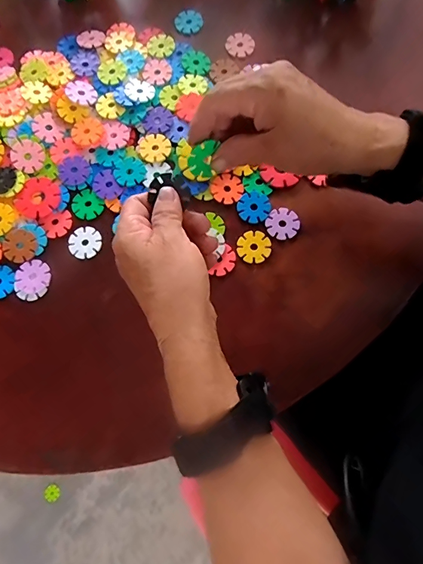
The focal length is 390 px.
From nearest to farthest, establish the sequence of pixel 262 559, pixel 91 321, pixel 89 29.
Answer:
pixel 262 559, pixel 91 321, pixel 89 29

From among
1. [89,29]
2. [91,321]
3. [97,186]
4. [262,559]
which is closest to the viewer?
[262,559]

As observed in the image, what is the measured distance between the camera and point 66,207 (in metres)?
0.381

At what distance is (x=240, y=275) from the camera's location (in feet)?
1.184

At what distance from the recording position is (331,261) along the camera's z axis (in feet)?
1.164

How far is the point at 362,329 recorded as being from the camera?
1.077 feet

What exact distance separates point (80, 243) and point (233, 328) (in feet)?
0.547

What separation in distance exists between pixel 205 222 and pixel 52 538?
77.7 cm

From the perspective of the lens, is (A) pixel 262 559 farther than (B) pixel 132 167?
No

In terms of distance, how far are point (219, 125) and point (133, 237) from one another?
0.108m

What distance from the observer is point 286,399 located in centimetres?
31.9

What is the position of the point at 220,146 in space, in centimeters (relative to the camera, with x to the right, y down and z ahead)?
(0.7, -10.0, 28.8)

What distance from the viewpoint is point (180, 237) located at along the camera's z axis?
26.0 centimetres

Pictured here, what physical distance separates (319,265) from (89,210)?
0.227m

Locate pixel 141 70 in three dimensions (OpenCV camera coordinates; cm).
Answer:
(-7.5, -22.6, 41.5)

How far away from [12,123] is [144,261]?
10.13 inches

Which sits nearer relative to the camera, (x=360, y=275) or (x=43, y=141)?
(x=360, y=275)

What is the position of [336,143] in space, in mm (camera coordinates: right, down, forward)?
(80, -89, 250)

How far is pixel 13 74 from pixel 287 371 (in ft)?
1.354

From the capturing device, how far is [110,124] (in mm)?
398

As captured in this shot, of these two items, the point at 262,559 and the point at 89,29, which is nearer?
the point at 262,559

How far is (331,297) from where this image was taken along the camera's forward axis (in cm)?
34.5

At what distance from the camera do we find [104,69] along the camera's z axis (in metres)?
0.410
